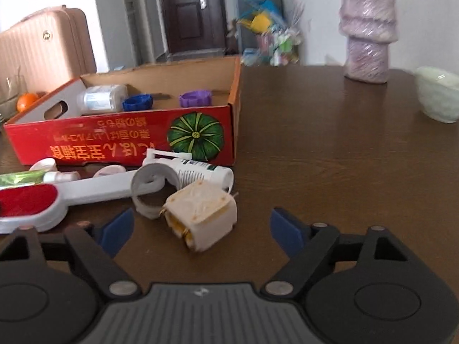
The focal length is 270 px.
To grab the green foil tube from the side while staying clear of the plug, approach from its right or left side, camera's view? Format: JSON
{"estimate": "left"}
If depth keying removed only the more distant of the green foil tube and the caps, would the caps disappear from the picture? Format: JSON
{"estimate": "yes"}
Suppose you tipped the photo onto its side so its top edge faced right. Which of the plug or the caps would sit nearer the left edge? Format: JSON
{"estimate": "the plug"}
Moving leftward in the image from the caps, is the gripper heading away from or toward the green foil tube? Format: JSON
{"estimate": "toward"}
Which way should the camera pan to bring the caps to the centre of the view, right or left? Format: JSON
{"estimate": "left"}
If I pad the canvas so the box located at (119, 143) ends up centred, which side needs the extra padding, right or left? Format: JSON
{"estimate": "left"}
